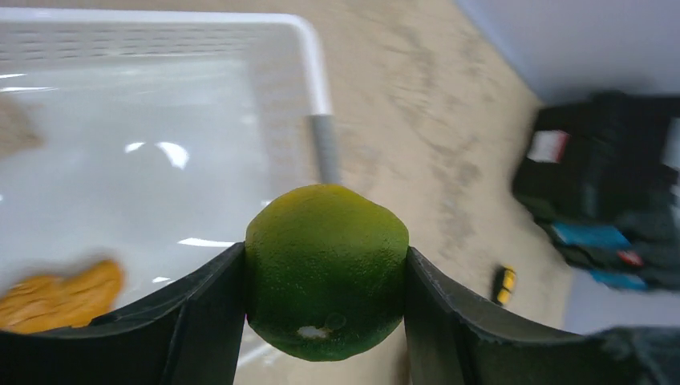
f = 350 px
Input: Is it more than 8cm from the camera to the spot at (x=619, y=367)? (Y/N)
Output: N
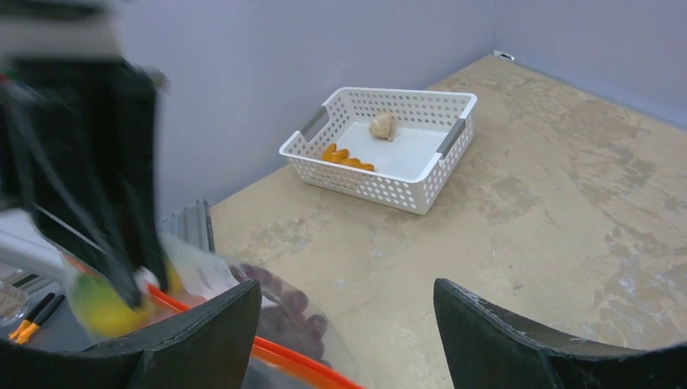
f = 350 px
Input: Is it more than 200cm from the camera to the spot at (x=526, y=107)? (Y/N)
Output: N
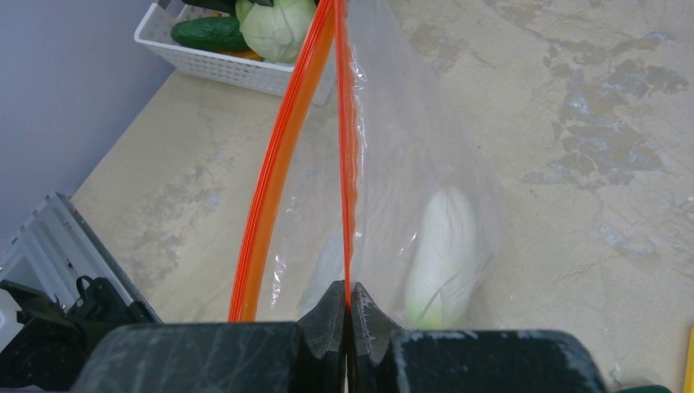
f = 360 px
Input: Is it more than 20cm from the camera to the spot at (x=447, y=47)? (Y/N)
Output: Y
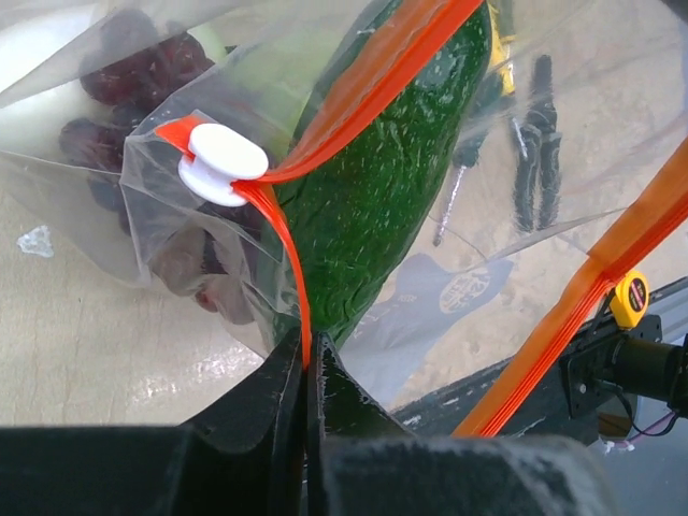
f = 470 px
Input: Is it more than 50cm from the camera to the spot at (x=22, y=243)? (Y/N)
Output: N
